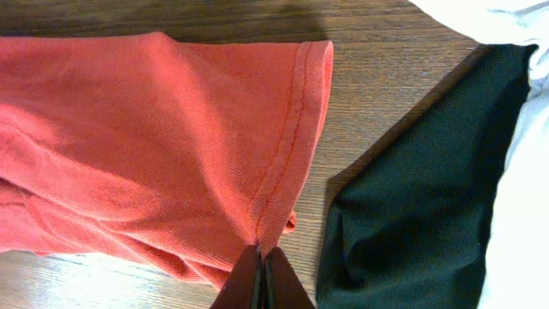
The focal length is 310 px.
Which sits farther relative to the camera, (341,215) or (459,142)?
(341,215)

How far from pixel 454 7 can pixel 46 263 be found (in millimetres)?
349

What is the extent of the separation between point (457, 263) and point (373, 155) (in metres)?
0.07

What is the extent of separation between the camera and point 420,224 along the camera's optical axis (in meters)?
0.16

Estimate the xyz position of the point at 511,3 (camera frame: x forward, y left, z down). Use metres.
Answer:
(0.129, -0.099, -0.063)

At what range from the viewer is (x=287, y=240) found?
0.643 ft

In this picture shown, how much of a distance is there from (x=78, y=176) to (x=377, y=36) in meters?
0.19

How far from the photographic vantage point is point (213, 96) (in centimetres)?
16.5

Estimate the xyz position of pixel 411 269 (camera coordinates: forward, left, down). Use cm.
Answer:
(16.5, -7.3, 6.1)

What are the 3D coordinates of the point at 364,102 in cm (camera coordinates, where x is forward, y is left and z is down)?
(16.1, -4.7, -2.7)

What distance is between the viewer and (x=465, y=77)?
0.478 ft

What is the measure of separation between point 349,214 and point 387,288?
45mm

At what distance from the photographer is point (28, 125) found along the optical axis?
18.8cm

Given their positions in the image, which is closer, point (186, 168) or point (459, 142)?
point (459, 142)

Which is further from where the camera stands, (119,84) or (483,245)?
(119,84)

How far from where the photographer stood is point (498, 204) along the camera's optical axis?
14.2 centimetres

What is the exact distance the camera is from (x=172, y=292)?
0.23m

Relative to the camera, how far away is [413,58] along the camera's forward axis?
0.493 feet

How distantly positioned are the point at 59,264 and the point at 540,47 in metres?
0.35

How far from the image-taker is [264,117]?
0.524 ft

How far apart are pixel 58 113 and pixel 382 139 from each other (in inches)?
7.73
